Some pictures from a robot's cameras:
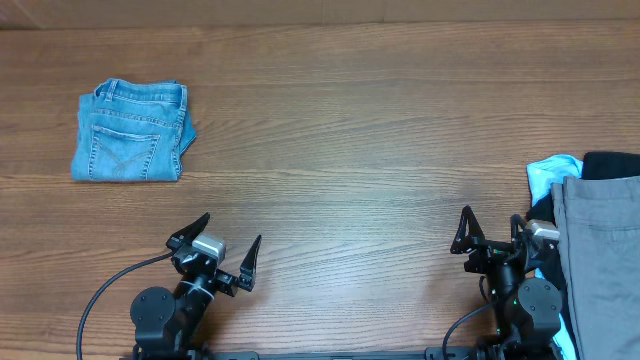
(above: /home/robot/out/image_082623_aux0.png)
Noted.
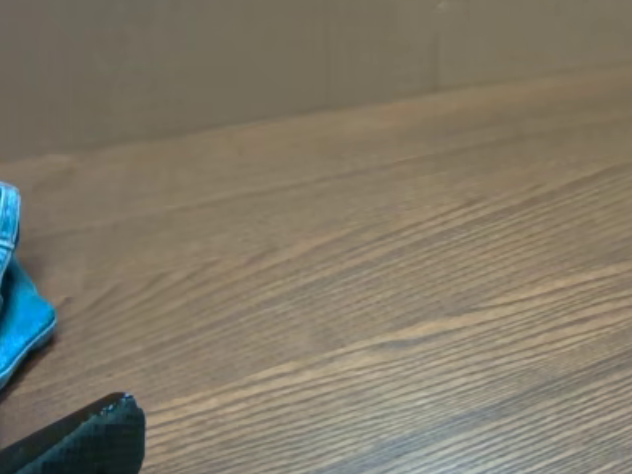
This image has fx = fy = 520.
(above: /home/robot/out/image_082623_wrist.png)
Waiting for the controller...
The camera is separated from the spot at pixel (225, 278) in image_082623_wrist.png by 0.394 m.
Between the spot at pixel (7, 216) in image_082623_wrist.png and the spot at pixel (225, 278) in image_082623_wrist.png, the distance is 0.143 m.
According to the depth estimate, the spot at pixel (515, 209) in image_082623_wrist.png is 0.436 m from the camera.
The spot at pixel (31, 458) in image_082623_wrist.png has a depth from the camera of 0.074 m.
